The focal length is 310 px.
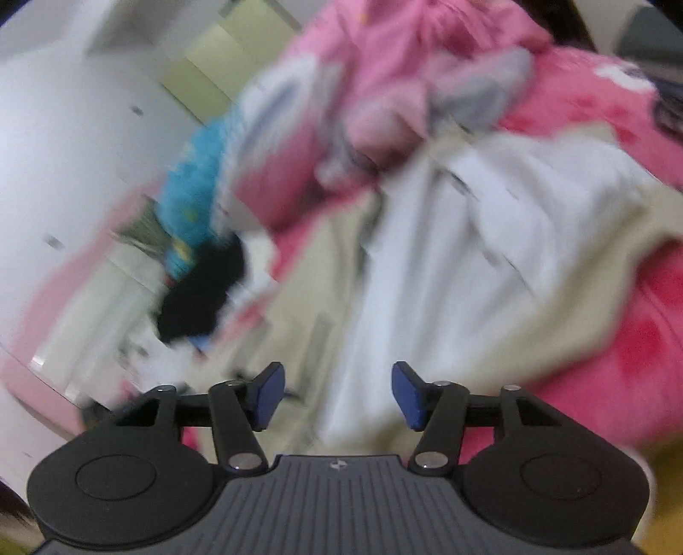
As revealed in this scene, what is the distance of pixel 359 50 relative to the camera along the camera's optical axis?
0.650m

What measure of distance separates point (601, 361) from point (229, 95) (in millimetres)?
2451

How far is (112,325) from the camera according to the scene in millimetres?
1069

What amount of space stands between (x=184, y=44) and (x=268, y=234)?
247.2 cm

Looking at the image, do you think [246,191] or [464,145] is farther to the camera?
[246,191]

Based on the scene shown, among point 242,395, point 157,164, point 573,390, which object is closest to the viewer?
point 242,395

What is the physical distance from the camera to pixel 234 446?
0.061m

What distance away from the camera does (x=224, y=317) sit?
2.370 ft

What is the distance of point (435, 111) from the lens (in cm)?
54.4

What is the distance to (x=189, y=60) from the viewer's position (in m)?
1.676

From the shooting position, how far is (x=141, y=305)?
121.6 centimetres

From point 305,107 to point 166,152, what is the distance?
1.579 metres

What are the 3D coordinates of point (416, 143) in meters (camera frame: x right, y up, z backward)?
(0.152, 0.294, -0.566)

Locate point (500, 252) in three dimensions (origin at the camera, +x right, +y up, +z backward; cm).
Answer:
(16.4, 4.1, -29.3)

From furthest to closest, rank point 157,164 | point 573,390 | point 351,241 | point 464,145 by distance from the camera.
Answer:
point 157,164 → point 464,145 → point 351,241 → point 573,390

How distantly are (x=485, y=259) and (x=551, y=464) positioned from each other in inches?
11.29

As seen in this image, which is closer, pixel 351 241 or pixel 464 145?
pixel 351 241

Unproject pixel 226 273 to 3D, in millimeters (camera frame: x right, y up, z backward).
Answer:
(-295, 52, -804)

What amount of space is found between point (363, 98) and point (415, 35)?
26.5cm

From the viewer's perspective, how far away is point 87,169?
3.992 feet

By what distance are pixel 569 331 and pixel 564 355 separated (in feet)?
0.068

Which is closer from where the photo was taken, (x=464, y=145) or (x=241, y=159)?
(x=464, y=145)

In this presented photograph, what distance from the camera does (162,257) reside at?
1.340 m
